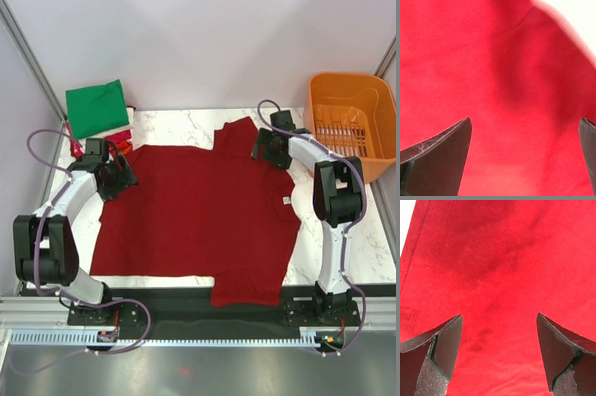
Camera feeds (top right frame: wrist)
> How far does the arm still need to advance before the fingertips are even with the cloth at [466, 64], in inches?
1.7
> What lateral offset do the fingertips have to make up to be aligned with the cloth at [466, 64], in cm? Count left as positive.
4.7
